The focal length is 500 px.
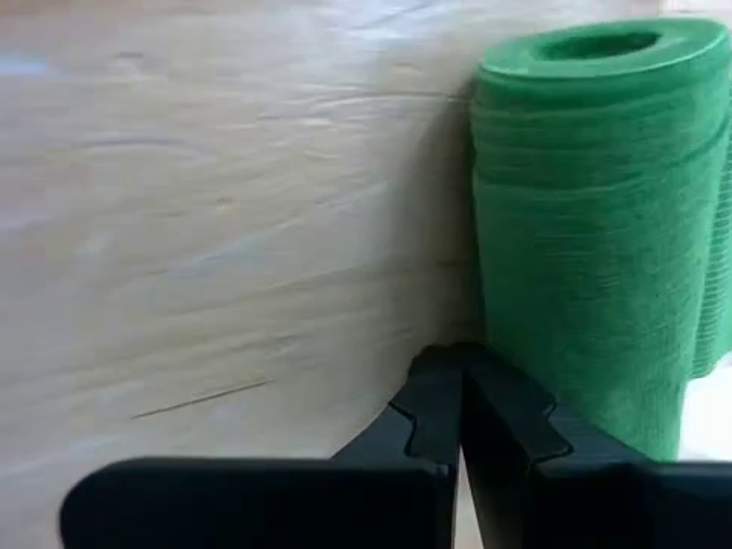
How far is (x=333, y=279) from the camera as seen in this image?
8.5 cm

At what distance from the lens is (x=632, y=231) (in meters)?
0.078

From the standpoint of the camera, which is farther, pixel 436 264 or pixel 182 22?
pixel 436 264

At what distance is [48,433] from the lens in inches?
2.97

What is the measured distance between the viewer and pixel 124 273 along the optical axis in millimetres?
70

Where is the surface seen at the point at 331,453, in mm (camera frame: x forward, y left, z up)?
(102, 7, -37)

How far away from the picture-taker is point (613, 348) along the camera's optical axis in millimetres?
89

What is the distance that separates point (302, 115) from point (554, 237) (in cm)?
4.4

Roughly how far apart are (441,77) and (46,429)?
3.10 inches

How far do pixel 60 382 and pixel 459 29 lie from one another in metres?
0.078

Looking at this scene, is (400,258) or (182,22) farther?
(400,258)

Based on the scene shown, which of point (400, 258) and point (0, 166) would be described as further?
point (400, 258)

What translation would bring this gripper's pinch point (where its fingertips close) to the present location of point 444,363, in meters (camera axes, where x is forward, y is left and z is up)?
(-0.018, 0.007, 0.004)

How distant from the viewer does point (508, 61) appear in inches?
2.94

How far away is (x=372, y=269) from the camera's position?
0.087m

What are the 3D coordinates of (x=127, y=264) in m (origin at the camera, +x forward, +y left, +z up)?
(0.070, 0.032, 0.001)

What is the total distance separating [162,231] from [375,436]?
40 millimetres

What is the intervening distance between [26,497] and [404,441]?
59 millimetres

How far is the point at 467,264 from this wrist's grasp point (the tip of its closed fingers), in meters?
0.025

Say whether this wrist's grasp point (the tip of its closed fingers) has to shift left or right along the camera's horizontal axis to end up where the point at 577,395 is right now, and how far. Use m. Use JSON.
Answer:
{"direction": "right", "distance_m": 0.021}

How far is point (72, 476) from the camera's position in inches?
3.14

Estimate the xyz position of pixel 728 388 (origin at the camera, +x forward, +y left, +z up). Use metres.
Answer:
(0.190, -0.151, -0.047)

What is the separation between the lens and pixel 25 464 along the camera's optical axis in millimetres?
76

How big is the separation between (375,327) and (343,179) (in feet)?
0.096
